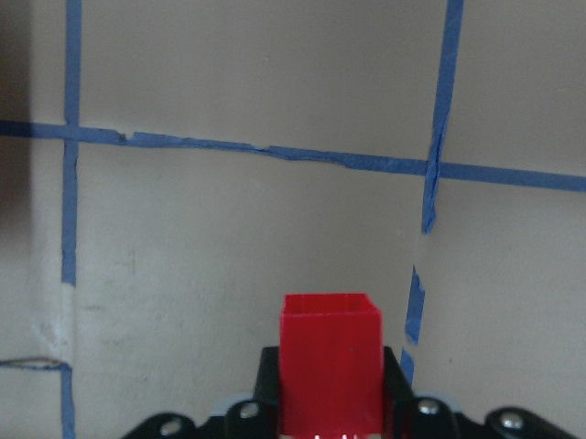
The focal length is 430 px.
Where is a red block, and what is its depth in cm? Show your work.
Location: (330, 351)
Edge pixels: (279, 366), (383, 366)
Apparent span = 383 − 279 = 104 px
Actual span ≈ 3.3 cm
Depth = focal length × actual span ÷ apparent span = 430 × 3.3 ÷ 104 = 13.6 cm
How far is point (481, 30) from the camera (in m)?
0.26
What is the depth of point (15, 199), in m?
0.29
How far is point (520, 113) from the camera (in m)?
0.27
